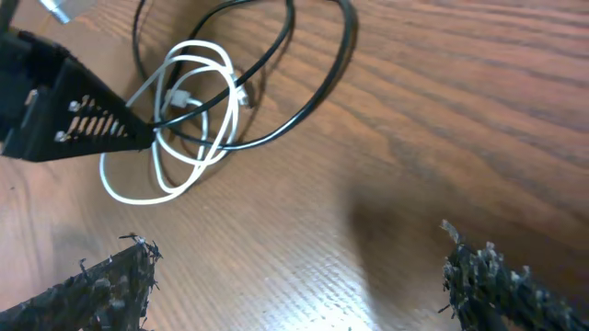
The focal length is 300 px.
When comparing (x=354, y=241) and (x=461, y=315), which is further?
(x=354, y=241)

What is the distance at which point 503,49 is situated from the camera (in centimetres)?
14.0

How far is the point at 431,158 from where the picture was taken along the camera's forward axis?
0.142 m

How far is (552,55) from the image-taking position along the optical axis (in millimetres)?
129

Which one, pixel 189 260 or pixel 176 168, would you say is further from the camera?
pixel 176 168

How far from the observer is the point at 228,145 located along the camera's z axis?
0.209 meters

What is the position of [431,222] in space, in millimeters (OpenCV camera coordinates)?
(63, 26, 134)

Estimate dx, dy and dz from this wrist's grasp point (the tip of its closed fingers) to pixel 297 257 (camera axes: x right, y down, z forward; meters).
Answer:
(0.003, 0.016, 0.068)

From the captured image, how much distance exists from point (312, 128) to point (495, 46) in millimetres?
101

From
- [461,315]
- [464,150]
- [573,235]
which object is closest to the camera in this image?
[461,315]

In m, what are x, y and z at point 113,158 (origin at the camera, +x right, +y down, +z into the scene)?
(-0.180, -0.006, 0.299)

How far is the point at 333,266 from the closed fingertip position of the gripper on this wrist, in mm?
62

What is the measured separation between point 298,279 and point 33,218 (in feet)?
1.227

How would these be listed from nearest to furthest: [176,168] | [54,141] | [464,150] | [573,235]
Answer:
1. [573,235]
2. [464,150]
3. [54,141]
4. [176,168]

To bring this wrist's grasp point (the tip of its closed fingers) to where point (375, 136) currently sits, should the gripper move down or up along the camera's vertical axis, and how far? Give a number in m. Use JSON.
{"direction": "up", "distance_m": 0.050}

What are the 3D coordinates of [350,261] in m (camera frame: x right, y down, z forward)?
(0.029, 0.048, 0.147)

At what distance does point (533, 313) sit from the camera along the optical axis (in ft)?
0.203

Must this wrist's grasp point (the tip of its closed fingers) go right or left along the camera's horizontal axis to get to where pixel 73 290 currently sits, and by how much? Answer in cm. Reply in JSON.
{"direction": "left", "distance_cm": 4.8}

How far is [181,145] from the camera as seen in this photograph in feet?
0.810

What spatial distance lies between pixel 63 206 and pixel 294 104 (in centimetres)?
29.8

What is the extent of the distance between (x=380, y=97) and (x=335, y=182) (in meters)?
0.054

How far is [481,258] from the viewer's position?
79mm

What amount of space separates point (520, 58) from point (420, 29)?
0.052 metres

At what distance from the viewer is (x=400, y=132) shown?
0.504 feet

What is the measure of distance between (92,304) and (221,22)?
0.852 feet

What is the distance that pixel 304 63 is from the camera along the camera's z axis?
203 millimetres

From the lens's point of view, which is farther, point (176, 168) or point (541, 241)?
point (176, 168)
